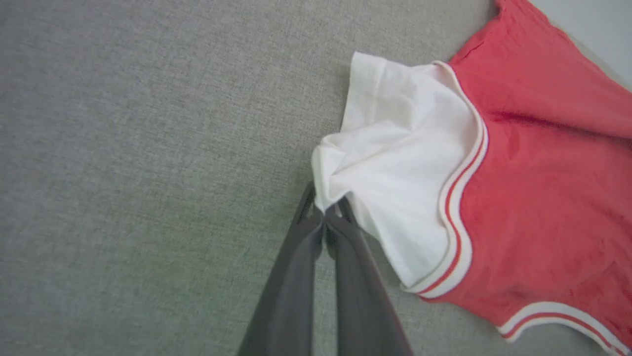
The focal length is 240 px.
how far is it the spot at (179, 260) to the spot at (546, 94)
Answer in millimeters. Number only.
320
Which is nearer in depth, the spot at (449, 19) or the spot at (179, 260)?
spot at (179, 260)
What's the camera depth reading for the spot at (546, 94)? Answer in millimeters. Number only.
218
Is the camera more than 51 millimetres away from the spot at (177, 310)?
yes
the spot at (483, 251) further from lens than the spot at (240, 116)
yes
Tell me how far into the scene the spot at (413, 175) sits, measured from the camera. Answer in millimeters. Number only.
137
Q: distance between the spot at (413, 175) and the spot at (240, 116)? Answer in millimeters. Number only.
102
